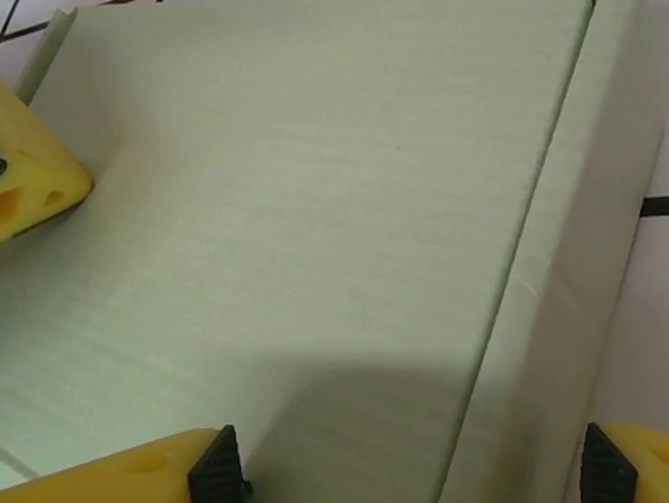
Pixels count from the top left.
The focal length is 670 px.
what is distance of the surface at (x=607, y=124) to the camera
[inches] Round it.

Depth: 4 in.

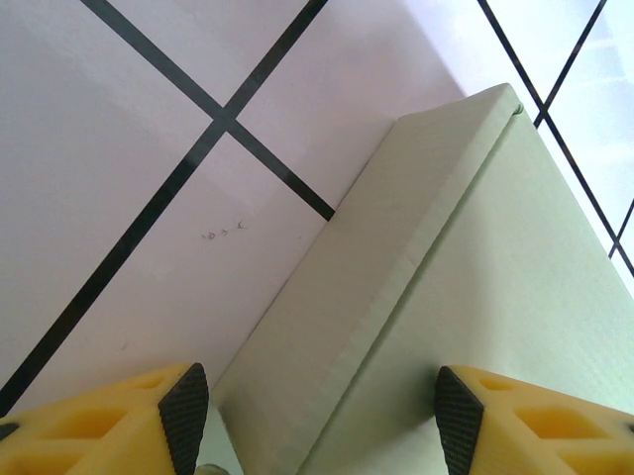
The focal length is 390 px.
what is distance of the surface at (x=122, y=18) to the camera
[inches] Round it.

Depth: 3 in.

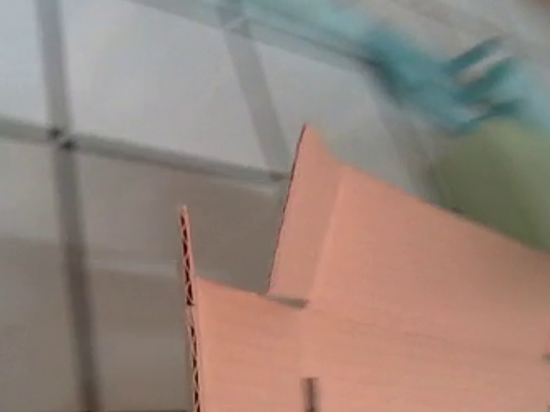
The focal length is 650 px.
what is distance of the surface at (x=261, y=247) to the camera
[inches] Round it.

Depth: 10 in.

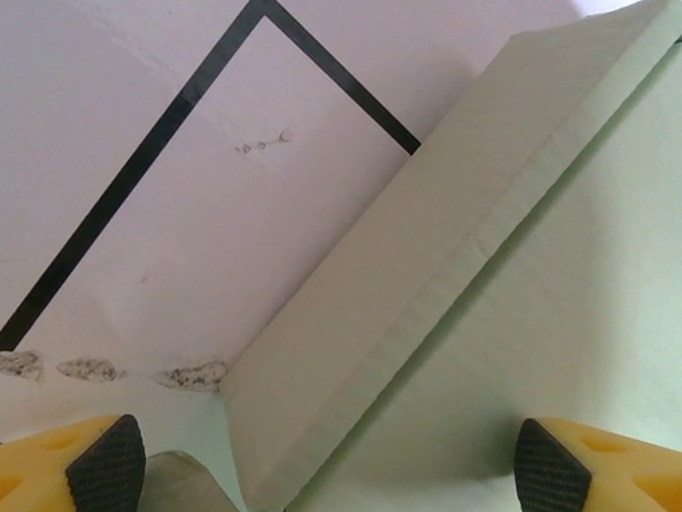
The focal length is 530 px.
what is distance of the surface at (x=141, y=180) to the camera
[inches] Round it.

Depth: 4 in.

